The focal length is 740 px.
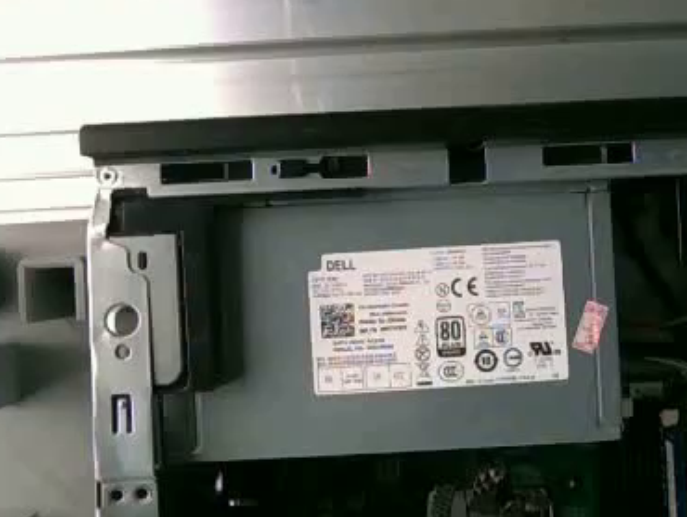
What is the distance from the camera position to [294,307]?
22.4cm

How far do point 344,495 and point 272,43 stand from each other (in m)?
0.228

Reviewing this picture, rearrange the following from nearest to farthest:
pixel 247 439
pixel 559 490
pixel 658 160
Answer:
pixel 658 160
pixel 247 439
pixel 559 490

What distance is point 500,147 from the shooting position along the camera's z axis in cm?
20.9

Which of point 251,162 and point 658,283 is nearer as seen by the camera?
point 251,162

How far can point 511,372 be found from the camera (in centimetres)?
21.9

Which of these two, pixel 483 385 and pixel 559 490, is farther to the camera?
pixel 559 490

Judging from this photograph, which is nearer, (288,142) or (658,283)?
(288,142)

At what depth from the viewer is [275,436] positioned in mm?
225

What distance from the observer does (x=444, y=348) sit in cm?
22.1

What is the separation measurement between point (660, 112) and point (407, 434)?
121 millimetres

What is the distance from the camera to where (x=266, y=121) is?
21.2 centimetres

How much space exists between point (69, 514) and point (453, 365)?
0.255 metres

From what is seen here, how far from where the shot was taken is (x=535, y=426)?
0.219 m

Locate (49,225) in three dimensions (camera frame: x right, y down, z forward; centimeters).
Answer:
(-14.8, -1.7, 38.8)

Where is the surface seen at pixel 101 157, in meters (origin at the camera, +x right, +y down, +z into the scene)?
(-0.069, -0.029, 0.217)

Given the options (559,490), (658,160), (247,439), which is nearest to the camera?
(658,160)

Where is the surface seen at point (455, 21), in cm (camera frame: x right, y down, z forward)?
(5.8, -12.2, 37.0)

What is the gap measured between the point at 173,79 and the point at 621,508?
31.0 centimetres

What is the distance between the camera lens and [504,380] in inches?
8.63

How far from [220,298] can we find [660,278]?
236mm

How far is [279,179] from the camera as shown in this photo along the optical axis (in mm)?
214
